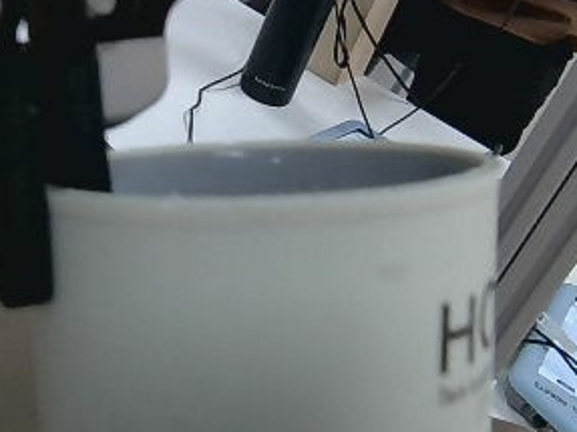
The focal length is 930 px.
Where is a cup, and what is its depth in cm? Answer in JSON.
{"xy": [264, 334], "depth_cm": 14.7}
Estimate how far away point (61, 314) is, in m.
0.16
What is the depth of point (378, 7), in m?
1.26
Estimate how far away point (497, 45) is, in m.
1.52
